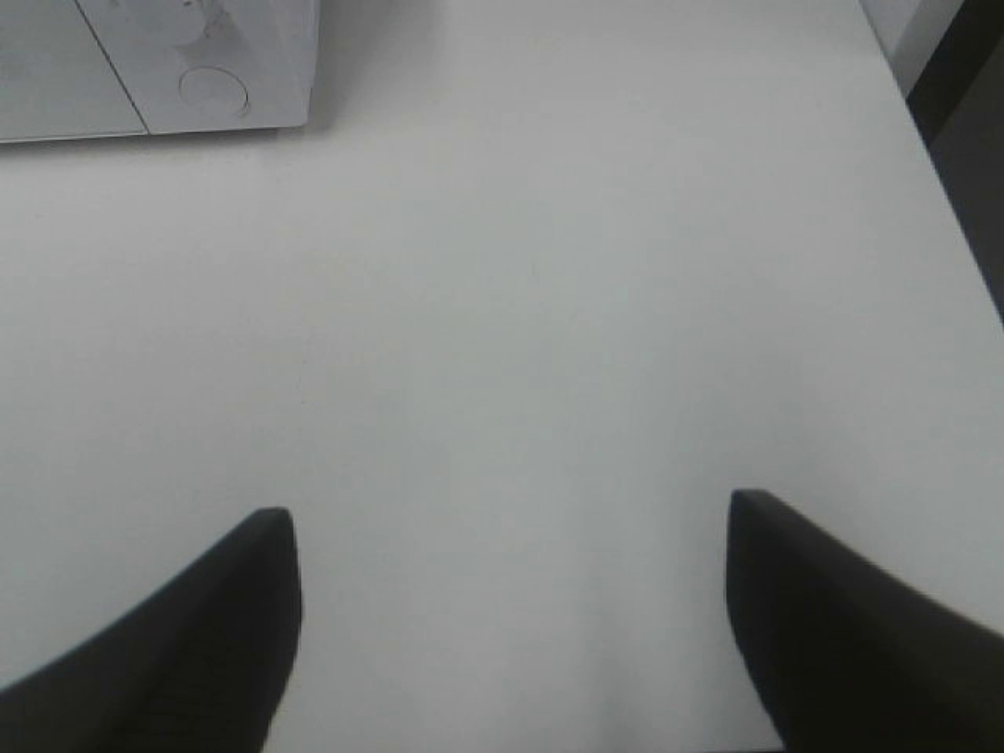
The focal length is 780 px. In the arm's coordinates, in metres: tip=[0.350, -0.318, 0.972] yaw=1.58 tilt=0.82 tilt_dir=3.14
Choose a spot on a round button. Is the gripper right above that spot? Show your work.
Round button: at (210, 90)
Spot straight below the gripper: (484, 671)
Error right in the picture ≈ -0.153 m
Error up in the picture ≈ 0.301 m
Picture right, in the arm's axes = (cos(yaw), sin(yaw)) = (cos(1.58), sin(1.58)) = (-0.009, 1.000)
Picture up, in the arm's axes = (-sin(yaw), cos(yaw)) = (-1.000, -0.009)
Move = error right * picture right + error up * picture up = -0.153 * (-0.009, 1.000) + 0.301 * (-1.000, -0.009) = (-0.300, -0.156) m
Goal = tip + move = (0.350, -0.318) + (-0.300, -0.156) = (0.050, -0.474) m
Distance to move = sqrt((-0.300)^2 + (-0.156)^2) = 0.338 m
Lined up (within 0.02 m)? 0.338 >= 0.02, so no
